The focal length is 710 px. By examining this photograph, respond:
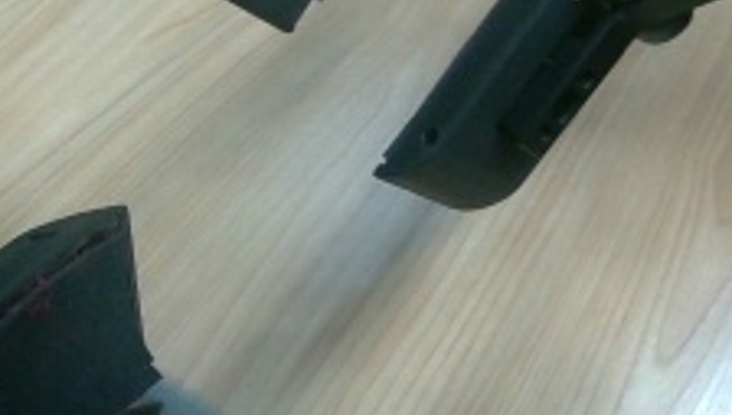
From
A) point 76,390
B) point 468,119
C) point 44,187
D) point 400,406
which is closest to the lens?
point 76,390

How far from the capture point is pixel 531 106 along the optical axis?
0.110 m

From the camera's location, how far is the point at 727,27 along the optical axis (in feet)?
0.937

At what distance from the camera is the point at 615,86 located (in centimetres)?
27.1

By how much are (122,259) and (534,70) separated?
6.5 cm

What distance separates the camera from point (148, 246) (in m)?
0.242

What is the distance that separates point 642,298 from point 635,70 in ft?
0.326

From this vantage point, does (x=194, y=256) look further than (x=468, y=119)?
Yes

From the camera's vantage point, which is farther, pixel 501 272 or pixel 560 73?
pixel 501 272

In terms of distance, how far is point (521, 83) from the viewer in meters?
0.108

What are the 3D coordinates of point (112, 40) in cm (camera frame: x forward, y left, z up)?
(29.1, 10.1, 6.7)

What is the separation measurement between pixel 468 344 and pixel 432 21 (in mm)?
139

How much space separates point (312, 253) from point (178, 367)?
0.055m

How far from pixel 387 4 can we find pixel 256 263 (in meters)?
0.128

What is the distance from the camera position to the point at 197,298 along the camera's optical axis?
231 mm

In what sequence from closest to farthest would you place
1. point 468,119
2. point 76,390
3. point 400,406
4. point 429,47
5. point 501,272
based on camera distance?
point 76,390
point 468,119
point 400,406
point 501,272
point 429,47

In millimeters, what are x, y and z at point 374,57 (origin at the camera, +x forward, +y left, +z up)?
(282, -4, 59)

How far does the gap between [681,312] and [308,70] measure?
16.2cm

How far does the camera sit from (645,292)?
226 millimetres

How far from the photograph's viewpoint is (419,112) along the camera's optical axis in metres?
0.112

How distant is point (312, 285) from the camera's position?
232 millimetres

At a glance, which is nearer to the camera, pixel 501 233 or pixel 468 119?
pixel 468 119

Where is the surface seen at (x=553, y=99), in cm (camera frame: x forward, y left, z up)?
(11.1, -3.0, 1.7)
